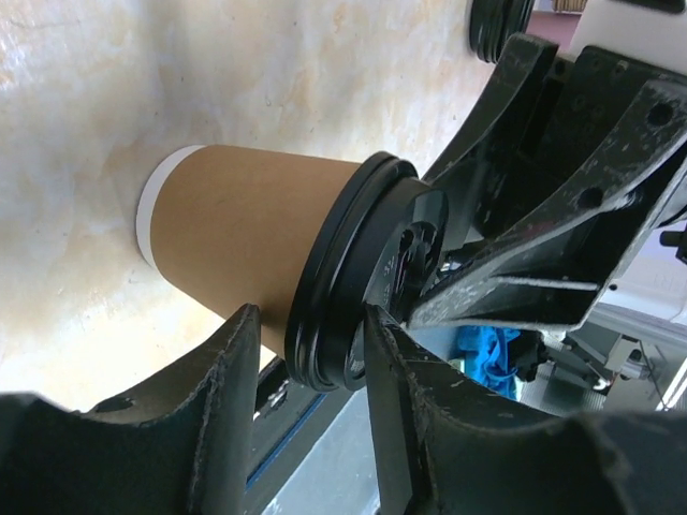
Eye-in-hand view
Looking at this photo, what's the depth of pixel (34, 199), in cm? Close to 14.5 cm.
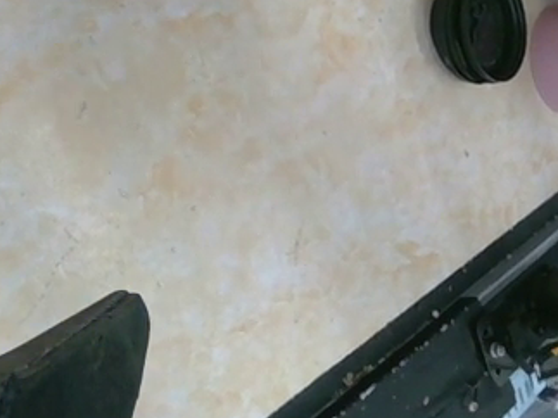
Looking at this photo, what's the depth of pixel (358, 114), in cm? Close to 55.3 cm.
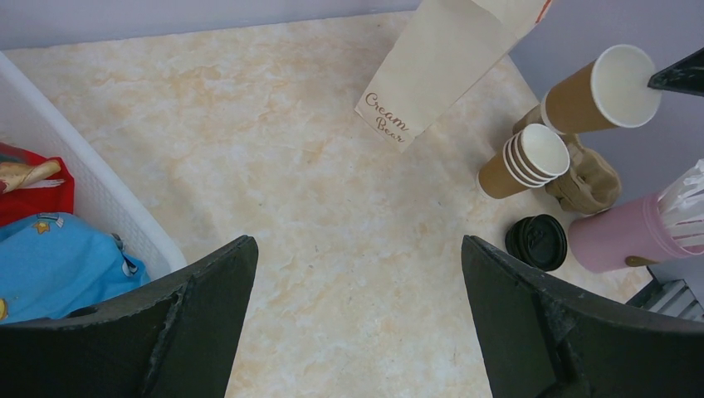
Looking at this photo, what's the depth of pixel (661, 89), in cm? Close to 37.7 cm.
